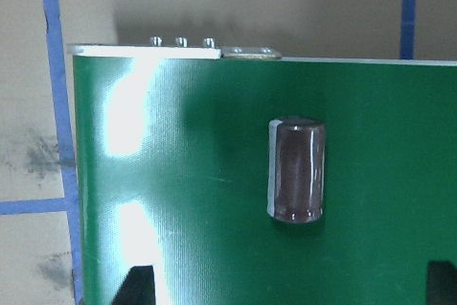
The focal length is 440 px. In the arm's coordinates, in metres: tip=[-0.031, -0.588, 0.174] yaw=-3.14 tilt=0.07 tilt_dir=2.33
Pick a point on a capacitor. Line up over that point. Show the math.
Capacitor: at (298, 138)
Spot straight below the gripper: (266, 190)
Offset right in the picture ≈ 0.017 m
Offset up in the picture ≈ 0.032 m
Picture right, in the arm's axes = (cos(yaw), sin(yaw)) = (cos(-3.14), sin(-3.14)) = (-1.000, -0.002)
Picture up, in the arm's axes = (-sin(yaw), cos(yaw)) = (0.002, -1.000)
Move = offset right × picture right + offset up × picture up = 0.017 × (-1.000, -0.002) + 0.032 × (0.002, -1.000) = (-0.017, -0.032) m
New position = tip + move = (-0.031, -0.588) + (-0.017, -0.032) = (-0.048, -0.620) m
Length of the move = √((-0.017)² + (-0.032)²) = 0.036 m
Lined up already (within 0.02 m)? 0.036 ≥ 0.02, so no
